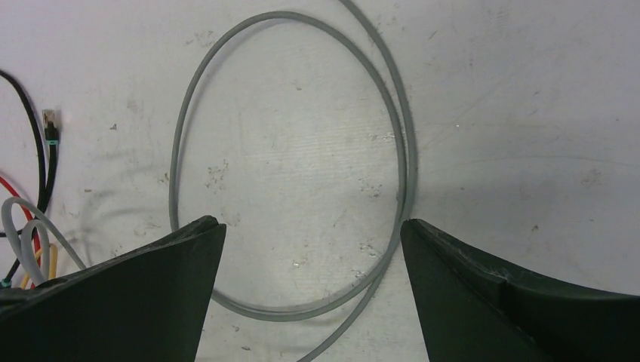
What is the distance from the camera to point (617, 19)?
235mm

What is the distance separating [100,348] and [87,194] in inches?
16.83

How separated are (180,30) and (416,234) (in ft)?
1.12

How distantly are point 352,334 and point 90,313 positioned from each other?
0.978 ft

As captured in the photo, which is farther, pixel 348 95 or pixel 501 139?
pixel 348 95

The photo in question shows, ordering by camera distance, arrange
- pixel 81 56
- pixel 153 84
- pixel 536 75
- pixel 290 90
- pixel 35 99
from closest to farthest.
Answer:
pixel 536 75 → pixel 290 90 → pixel 153 84 → pixel 81 56 → pixel 35 99

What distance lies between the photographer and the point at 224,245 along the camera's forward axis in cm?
35.5

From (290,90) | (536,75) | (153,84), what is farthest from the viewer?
(153,84)

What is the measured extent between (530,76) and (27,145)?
59.0 cm

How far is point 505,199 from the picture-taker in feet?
0.88

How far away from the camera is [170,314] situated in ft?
0.31

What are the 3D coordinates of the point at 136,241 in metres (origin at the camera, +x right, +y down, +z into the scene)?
(-0.220, 0.074, 0.394)

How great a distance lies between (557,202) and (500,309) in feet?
0.79

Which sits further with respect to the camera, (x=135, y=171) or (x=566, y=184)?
(x=135, y=171)

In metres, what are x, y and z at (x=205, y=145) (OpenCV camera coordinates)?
(-0.120, -0.037, 0.352)

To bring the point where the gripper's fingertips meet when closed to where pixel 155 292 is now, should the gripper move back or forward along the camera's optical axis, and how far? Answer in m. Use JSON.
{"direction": "back", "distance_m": 0.063}

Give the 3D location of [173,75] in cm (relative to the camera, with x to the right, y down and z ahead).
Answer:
(-15.7, -11.5, 35.7)

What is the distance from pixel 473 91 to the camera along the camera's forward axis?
269 millimetres

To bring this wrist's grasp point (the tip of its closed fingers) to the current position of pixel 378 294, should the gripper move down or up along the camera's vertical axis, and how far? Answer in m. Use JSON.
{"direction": "down", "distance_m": 0.089}

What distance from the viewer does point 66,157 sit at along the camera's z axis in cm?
41.8

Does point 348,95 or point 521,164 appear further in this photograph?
point 348,95

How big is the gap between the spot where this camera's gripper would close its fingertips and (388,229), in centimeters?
16.8

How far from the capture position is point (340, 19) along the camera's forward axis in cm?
29.6

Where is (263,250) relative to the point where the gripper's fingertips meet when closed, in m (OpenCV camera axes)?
(-0.053, 0.054, 0.192)

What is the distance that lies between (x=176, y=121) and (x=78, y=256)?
0.782 feet

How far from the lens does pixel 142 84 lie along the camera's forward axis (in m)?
0.37

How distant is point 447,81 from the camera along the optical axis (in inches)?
10.78
